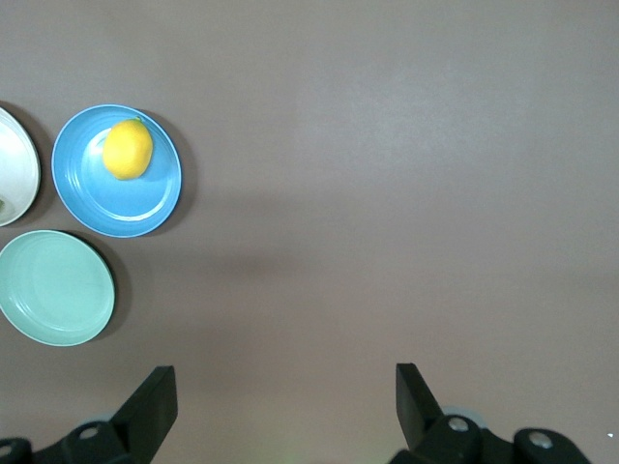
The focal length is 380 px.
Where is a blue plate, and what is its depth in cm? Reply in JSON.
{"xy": [117, 208], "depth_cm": 58.6}
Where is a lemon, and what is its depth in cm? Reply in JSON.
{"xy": [128, 145], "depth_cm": 50.9}
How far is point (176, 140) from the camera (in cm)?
57.3
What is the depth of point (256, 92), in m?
0.55
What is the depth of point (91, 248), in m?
0.59
